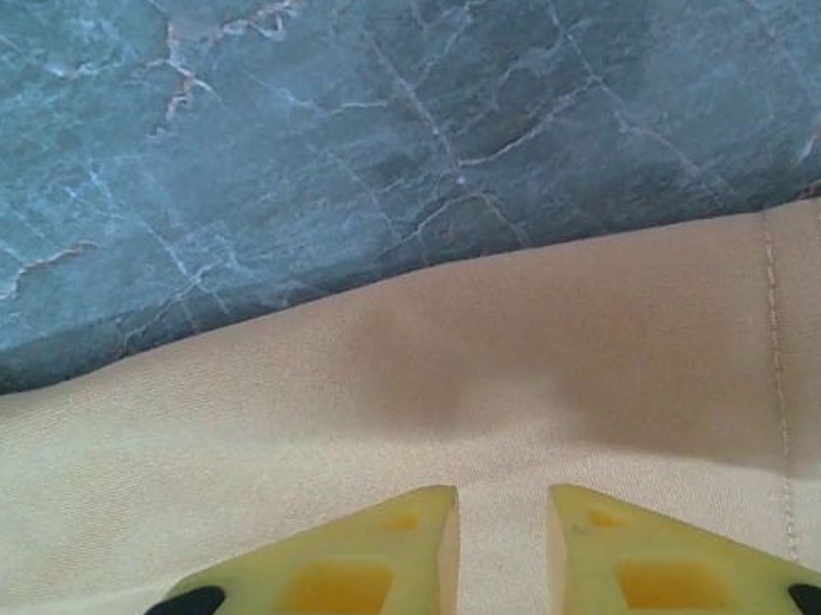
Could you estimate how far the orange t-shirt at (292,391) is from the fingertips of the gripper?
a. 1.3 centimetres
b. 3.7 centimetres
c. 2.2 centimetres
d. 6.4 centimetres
b

